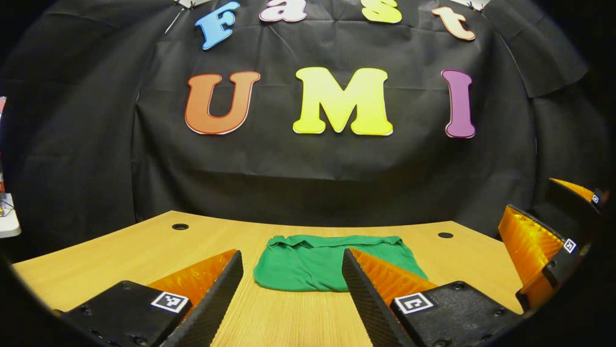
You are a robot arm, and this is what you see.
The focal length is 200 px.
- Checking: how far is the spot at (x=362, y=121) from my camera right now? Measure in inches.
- The camera is separated from the spot at (x=362, y=121) by 22.9 in.
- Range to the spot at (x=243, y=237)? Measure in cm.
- The depth of the spot at (x=243, y=237) is 45.8 cm.
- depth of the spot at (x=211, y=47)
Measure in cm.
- The estimated depth of the spot at (x=211, y=47) from the camera is 54.1 cm.
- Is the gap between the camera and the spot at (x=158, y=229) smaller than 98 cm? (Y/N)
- Y
